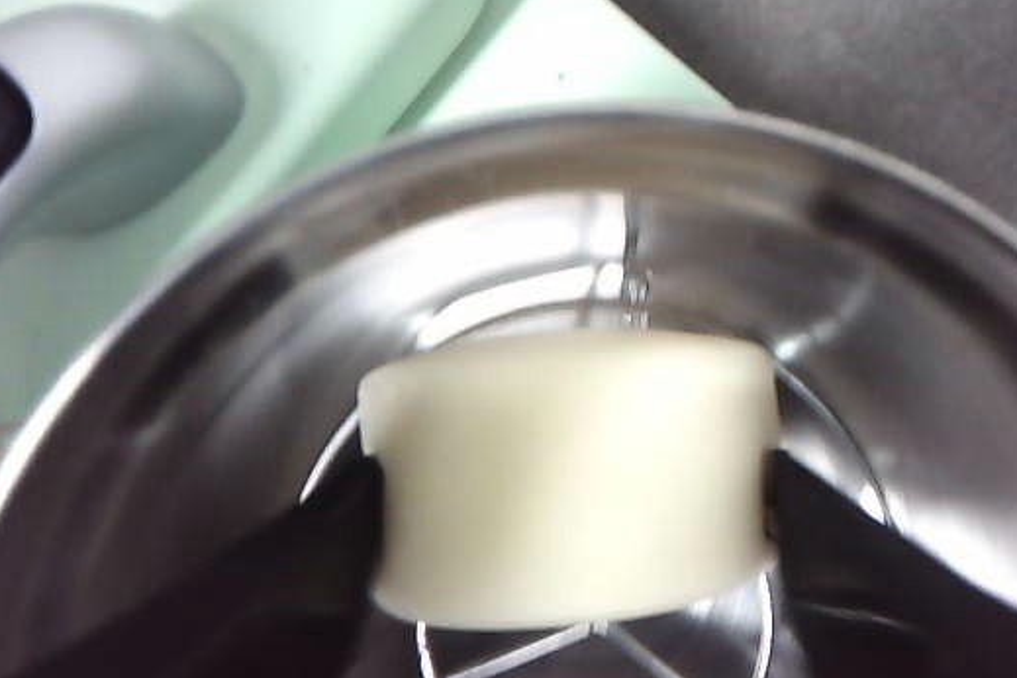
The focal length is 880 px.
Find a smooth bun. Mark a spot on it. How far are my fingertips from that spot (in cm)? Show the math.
Where the fingertips would meet: pixel (581, 483), depth ≈ 12.3 cm
Smooth bun: pixel (575, 471), depth ≈ 10.0 cm
Forward = object depth - fingertip depth = 10.0 - 12.3 = -2.3 cm
Right of the fingertips ≈ -0.1 cm
Down from the fingertips ≈ -0.7 cm
Distance = √(forward² + right² + down²) = √((-2.3)² + (-0.1)² + (-0.7)²) = 2.4 cm
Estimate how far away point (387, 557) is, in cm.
10.7
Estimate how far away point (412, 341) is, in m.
0.129
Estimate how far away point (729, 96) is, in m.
0.240
